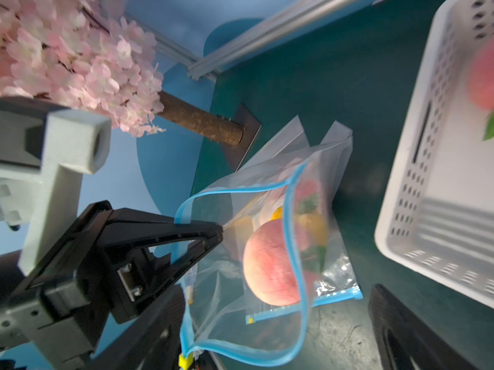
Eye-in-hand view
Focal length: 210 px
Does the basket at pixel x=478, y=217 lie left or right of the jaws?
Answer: right
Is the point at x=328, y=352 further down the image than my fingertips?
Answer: yes
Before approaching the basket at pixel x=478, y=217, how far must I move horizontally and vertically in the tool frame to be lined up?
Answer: right 0.217 m; down 0.048 m
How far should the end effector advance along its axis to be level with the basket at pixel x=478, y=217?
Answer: 0.124 m
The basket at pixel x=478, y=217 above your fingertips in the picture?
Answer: yes
